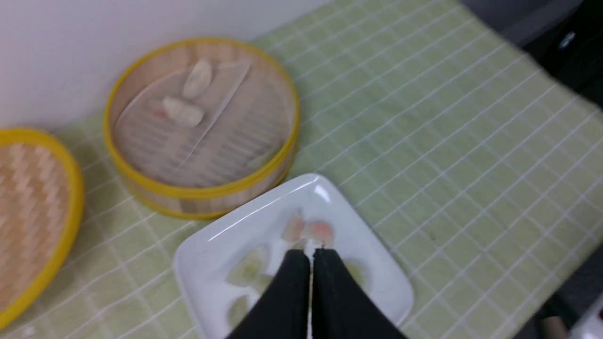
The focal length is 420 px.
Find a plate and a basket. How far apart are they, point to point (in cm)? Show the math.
Plate: pixel (221, 235), depth ≈ 54.9 cm
Basket: pixel (207, 190), depth ≈ 51.5 cm
Offset in the image plane ≈ 5.9 cm
Depth offset = 54.9 - 51.5 = 3.4 cm
Total distance = sqrt(offset in the image plane^2 + depth offset^2) = sqrt(5.9^2 + 3.4^2) = 6.8 cm
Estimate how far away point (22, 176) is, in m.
0.533
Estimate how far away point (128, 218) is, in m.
0.562
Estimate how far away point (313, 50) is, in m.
0.759
